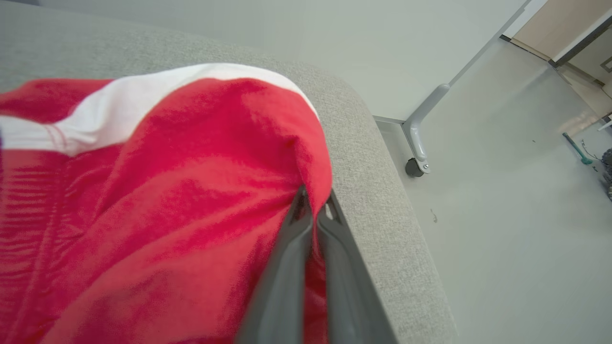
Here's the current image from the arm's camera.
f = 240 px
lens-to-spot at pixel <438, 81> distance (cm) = 66.4
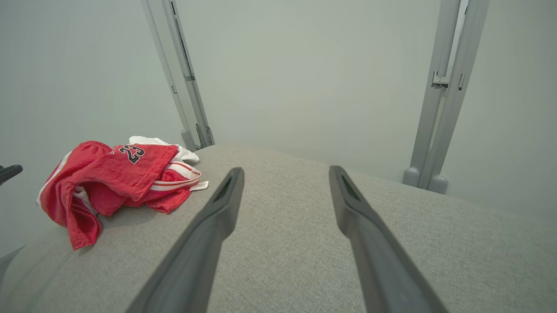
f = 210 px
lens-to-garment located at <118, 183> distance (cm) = 31.0
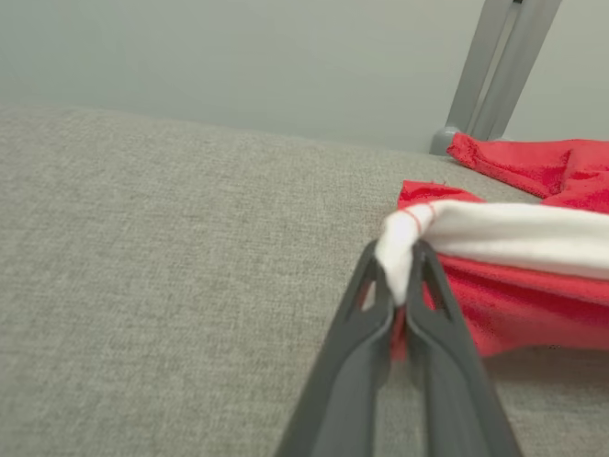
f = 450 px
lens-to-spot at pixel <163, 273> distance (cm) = 16.0
